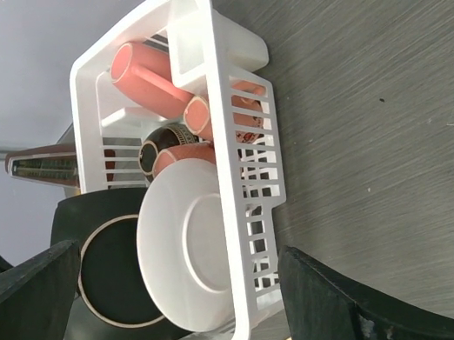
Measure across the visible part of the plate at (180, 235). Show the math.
Real size ≈ 17.8 cm
Opposite edges: (171, 164), (191, 329)
Apparent size = √((191 − 171)² + (329 − 164)²) = 166 px
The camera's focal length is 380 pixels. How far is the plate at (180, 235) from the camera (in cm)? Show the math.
Depth = focal length × real size ÷ apparent size = 380 × 17.8 ÷ 166 = 40.7 cm
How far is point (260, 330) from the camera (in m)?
0.530
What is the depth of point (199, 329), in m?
0.409
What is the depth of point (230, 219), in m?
0.364
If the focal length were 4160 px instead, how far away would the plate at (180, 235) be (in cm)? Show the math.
Depth = focal length × real size ÷ apparent size = 4160 × 17.8 ÷ 166 = 446.1 cm
